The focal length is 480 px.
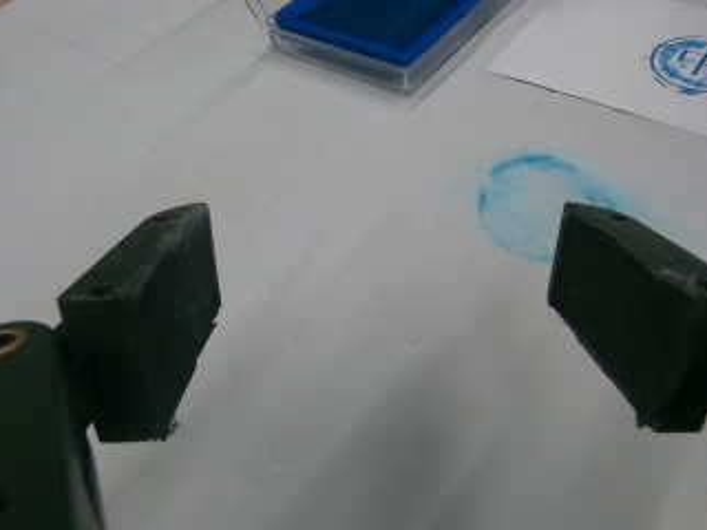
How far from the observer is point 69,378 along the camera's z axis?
0.07m

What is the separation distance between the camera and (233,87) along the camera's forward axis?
23.6 cm

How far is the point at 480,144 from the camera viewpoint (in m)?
0.19

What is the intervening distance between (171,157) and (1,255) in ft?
0.25

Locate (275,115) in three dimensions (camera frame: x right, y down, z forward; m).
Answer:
(-0.035, -0.068, 0.218)

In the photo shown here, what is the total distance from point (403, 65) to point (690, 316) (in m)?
0.16

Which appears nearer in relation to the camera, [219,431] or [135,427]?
[135,427]

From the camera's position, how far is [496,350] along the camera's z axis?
0.14 meters

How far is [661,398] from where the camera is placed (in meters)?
0.08

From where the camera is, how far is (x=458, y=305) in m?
0.15

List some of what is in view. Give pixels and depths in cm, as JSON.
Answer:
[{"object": "card", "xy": [690, 76], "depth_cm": 19.2}, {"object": "ink pad case", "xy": [378, 34], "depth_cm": 21.9}]

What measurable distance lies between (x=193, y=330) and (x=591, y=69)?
19.8 centimetres

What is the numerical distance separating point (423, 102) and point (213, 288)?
0.463 feet

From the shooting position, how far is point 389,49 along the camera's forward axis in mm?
207

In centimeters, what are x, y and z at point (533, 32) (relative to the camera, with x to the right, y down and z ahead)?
(8.5, -11.1, 22.5)

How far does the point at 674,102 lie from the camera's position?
0.605 ft

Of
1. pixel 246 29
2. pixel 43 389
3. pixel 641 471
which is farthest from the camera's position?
pixel 246 29

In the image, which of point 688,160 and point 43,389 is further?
point 688,160
